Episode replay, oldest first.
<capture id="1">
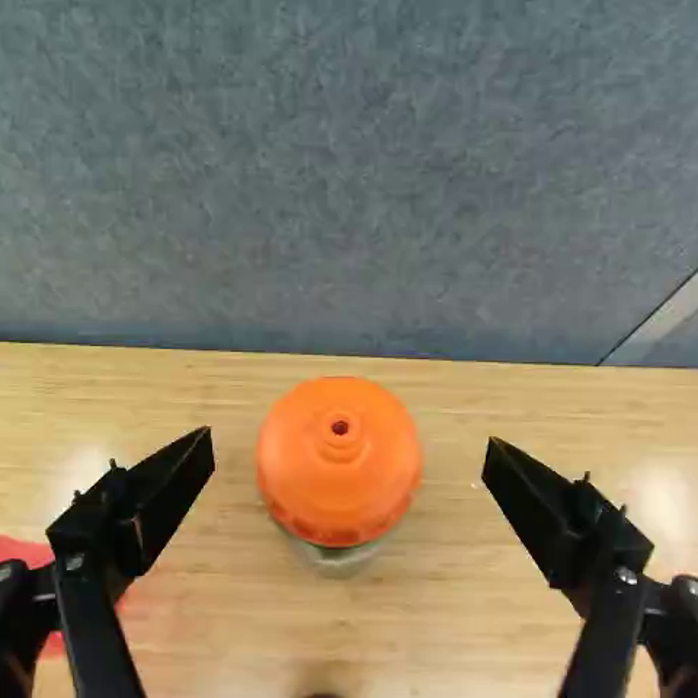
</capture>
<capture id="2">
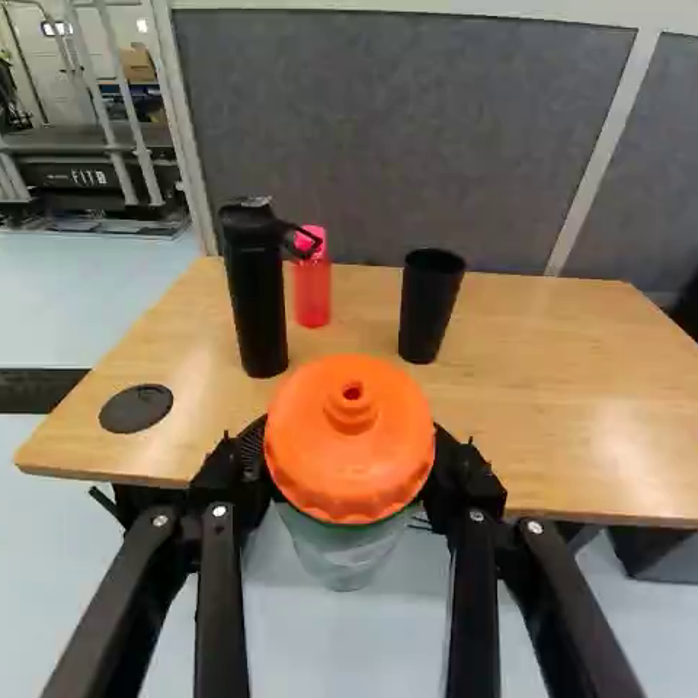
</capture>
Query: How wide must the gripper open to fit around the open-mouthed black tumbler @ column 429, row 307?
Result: Close to 77 millimetres.
